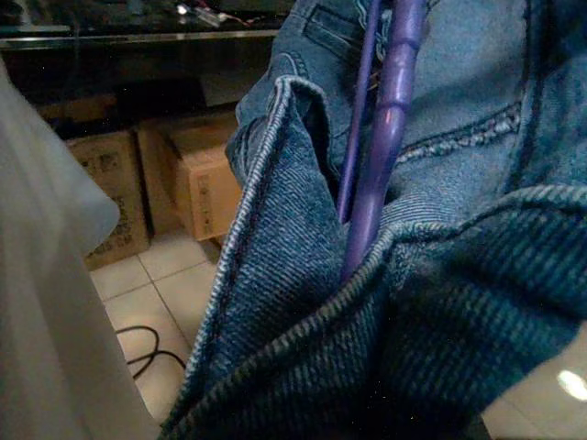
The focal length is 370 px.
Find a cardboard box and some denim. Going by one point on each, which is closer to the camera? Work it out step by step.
Cardboard box: at (200, 183), depth ≈ 76.5 cm
Denim: at (465, 295), depth ≈ 6.4 cm
Compare the depths: 6.4 < 76.5
Answer: denim
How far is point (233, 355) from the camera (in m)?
0.068
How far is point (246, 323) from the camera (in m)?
0.069
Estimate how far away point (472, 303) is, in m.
0.063
